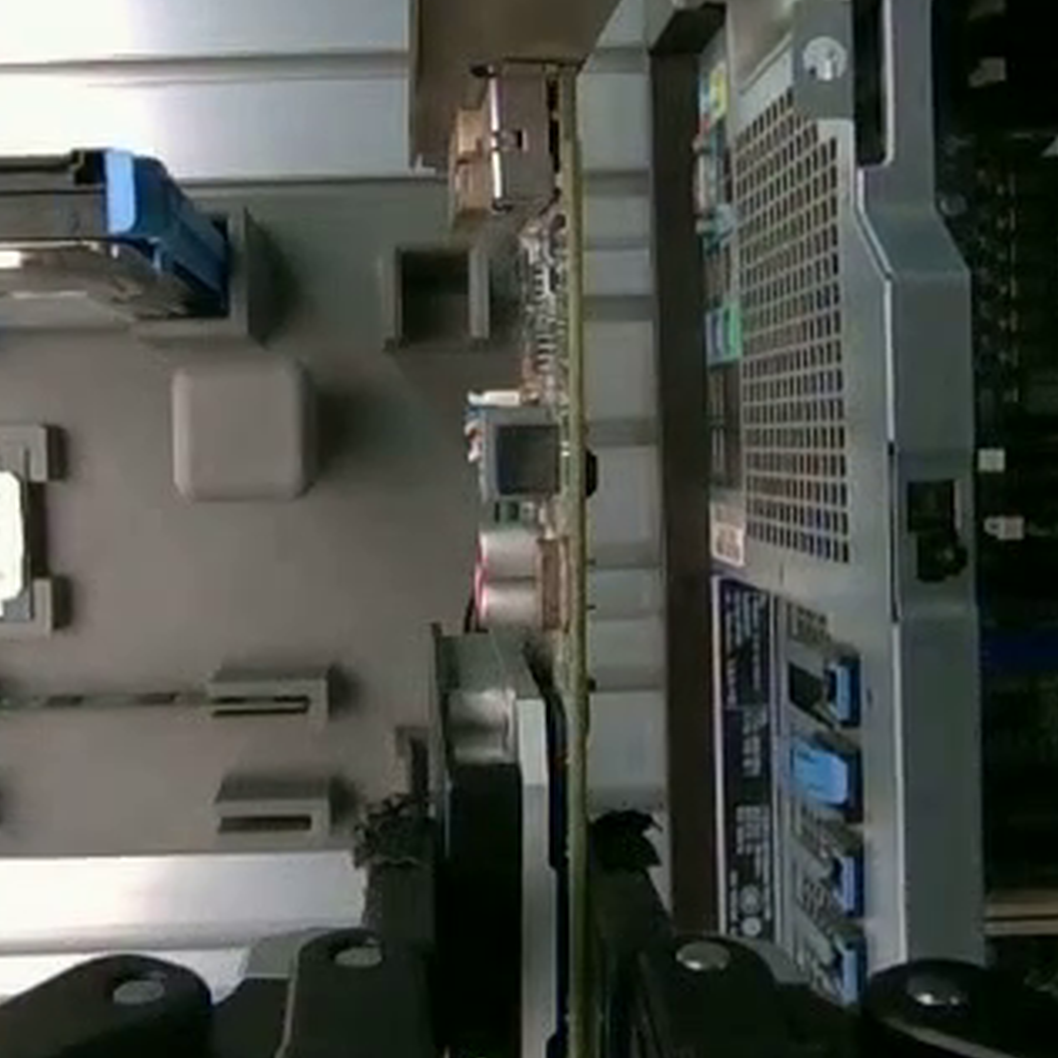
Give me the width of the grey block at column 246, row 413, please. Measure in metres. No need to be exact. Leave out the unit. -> 0.03
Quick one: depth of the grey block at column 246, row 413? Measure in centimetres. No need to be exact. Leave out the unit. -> 28
